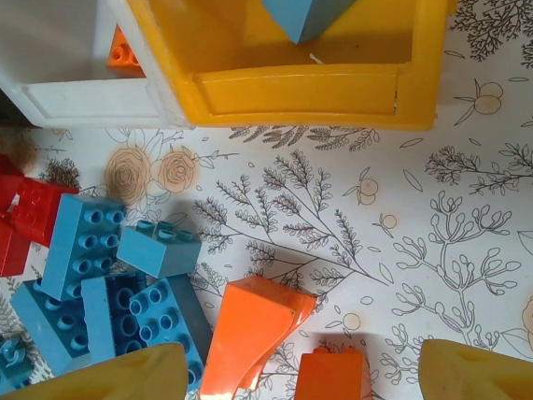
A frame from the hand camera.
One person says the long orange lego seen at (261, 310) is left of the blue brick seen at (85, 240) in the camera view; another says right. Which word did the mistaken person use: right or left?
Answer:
left
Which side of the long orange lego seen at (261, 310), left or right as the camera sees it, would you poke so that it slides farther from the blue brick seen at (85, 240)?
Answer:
left
